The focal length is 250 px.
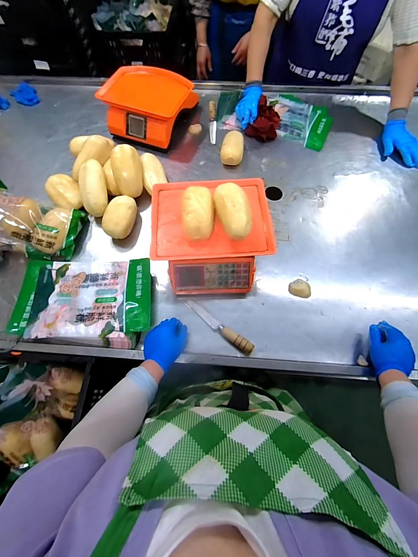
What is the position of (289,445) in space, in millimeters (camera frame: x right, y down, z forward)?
(79, 166, 246)

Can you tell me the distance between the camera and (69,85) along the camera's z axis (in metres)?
1.120

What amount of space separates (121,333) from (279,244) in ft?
1.685

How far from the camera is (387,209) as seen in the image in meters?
0.812

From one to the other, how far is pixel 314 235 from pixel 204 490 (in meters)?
0.736

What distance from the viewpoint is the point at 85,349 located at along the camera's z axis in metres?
0.606

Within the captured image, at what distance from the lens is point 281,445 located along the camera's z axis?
245 mm

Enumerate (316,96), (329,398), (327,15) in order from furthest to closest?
(329,398) > (316,96) > (327,15)

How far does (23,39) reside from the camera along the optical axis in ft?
3.681

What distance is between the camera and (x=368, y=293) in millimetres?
690

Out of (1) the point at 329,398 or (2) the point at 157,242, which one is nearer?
(2) the point at 157,242

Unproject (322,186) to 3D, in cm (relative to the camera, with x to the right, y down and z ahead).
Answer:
(39.6, -32.1, 86.4)

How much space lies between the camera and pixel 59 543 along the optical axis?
0.185 meters

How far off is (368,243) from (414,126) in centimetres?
69.2

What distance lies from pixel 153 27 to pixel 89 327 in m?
1.635

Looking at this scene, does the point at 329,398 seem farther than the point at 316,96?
Yes

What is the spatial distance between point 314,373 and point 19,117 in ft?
4.693

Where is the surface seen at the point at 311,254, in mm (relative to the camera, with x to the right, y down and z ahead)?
(309, -72, 748)

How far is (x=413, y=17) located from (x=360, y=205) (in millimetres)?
618

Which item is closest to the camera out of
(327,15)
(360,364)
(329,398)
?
(360,364)

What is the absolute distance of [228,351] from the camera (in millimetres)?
621

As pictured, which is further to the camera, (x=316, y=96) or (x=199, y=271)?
(x=316, y=96)

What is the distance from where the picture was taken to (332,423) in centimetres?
133.2
